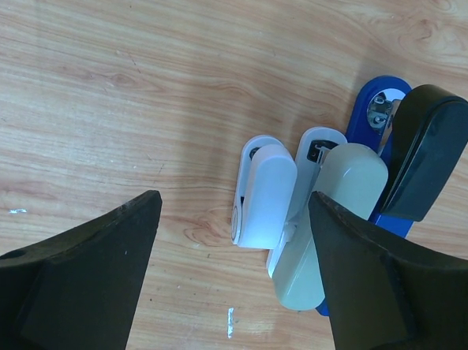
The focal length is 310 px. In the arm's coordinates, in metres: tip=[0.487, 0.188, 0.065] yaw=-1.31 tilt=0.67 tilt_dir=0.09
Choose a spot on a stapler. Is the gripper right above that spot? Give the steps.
Stapler: at (387, 169)
Where the gripper would land: (226, 175)
Gap right in the image ≈ 0.073 m
Gap up in the image ≈ 0.016 m
Image right, in the arm's axes = (cos(yaw), sin(yaw)) = (cos(-1.31), sin(-1.31)) = (0.258, -0.966)
Image up, in the arm's axes = (-sin(yaw), cos(yaw)) = (0.966, 0.258)
Move = gap right * image right + gap up * image up = 0.073 * (0.258, -0.966) + 0.016 * (0.966, 0.258) = (0.034, -0.066) m
New position = tip + move = (0.487, 0.188) + (0.034, -0.066) = (0.521, 0.122) m
Distance to move = sqrt(0.034^2 + (-0.066)^2) = 0.074 m
Lined up (within 0.02 m)? 0.074 >= 0.02, so no
